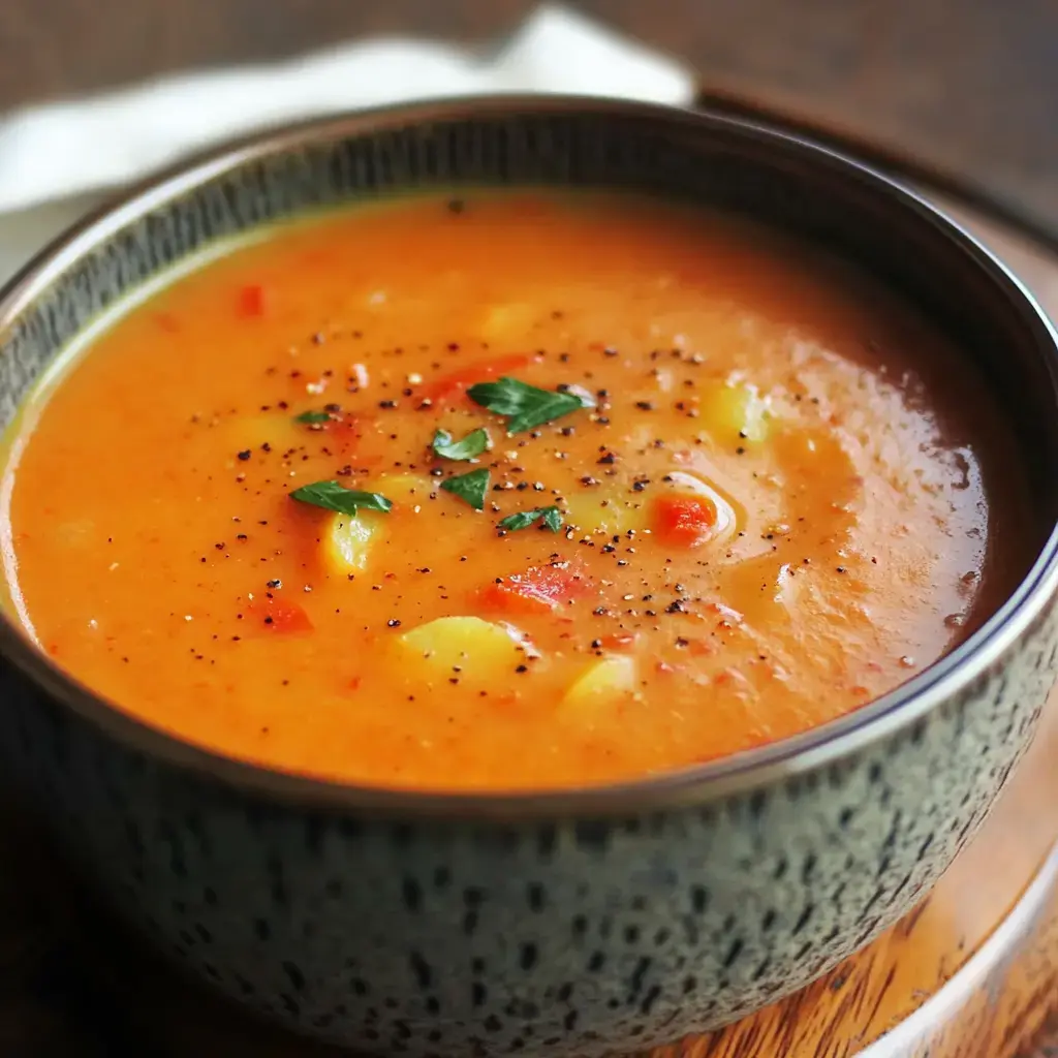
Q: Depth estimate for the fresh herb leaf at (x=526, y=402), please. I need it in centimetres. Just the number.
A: 37.7
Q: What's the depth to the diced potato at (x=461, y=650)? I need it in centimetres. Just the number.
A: 32.4
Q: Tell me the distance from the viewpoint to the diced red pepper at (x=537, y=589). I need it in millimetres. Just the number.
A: 336
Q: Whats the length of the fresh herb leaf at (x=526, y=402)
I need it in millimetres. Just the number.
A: 21
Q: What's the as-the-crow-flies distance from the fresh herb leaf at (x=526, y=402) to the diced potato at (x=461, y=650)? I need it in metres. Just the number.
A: 0.065
